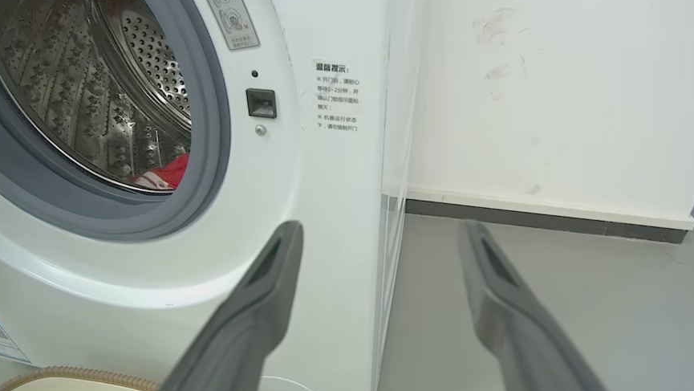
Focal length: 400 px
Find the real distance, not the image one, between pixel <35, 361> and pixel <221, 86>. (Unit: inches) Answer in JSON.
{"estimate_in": 23}
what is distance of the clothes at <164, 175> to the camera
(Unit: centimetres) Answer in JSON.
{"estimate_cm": 60}
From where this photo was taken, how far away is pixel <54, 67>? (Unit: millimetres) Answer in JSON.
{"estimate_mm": 647}
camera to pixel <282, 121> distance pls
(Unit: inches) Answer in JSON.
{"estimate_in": 13}
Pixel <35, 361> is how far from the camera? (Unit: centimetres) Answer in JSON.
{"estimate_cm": 62}
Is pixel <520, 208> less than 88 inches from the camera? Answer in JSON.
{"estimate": true}
